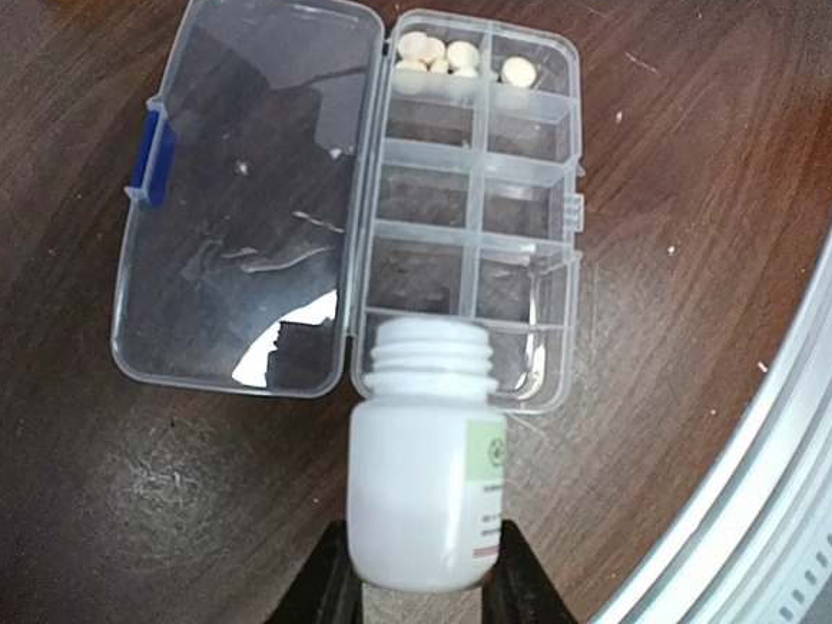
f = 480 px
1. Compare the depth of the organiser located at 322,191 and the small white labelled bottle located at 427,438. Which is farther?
The organiser.
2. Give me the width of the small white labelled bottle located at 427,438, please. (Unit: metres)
0.028m.
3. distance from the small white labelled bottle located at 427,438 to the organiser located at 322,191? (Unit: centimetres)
10.1cm.
